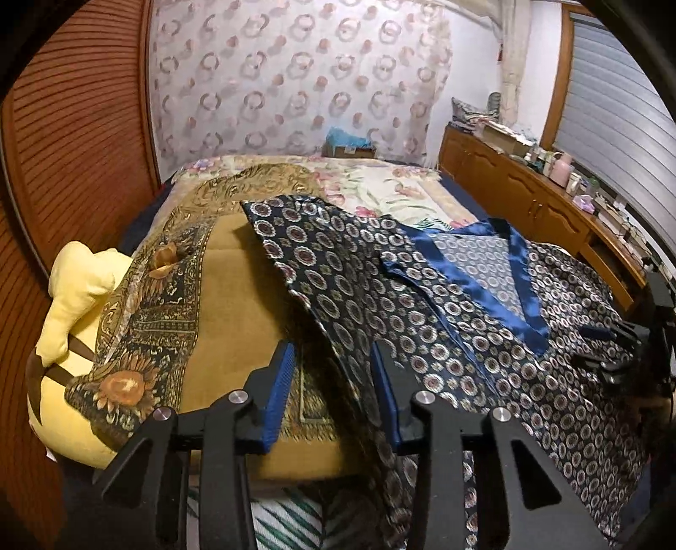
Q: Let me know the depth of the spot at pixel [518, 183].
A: 1236 mm
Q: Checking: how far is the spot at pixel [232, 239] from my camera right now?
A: 168 mm
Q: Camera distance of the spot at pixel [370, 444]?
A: 105 mm
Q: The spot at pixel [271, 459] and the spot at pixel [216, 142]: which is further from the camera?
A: the spot at pixel [216, 142]
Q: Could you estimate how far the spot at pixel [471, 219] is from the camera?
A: 952 mm
